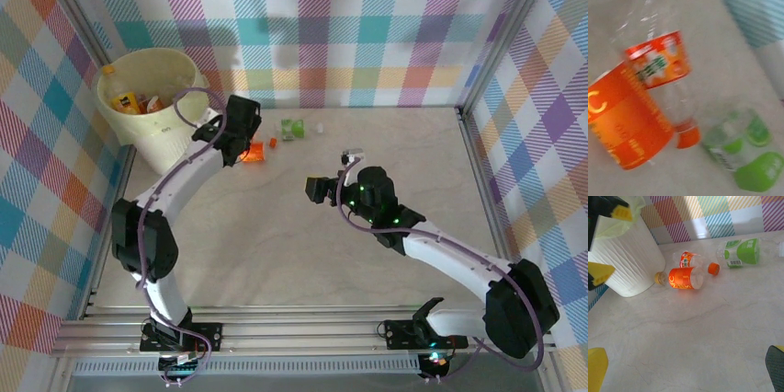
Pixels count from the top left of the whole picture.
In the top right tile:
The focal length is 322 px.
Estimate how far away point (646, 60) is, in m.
0.288
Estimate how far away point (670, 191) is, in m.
0.335
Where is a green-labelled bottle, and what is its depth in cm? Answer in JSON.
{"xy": [748, 152], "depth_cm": 32.9}
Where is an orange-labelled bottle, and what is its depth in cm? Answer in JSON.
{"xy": [620, 125], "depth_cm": 25.3}
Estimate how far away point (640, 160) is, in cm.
25.9
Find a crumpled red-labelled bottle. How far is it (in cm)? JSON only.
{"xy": [658, 64], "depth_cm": 28.6}
